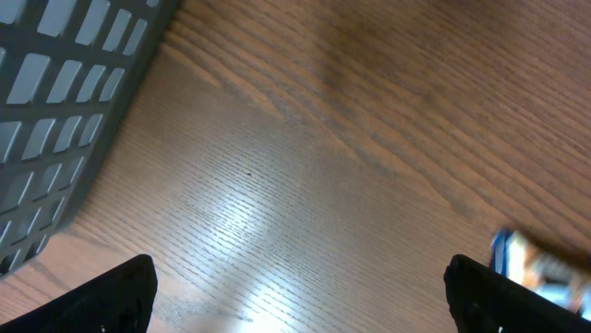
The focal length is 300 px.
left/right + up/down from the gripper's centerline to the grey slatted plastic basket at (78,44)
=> 112 mm left; 61 mm up
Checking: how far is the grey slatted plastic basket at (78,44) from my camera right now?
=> 153 mm
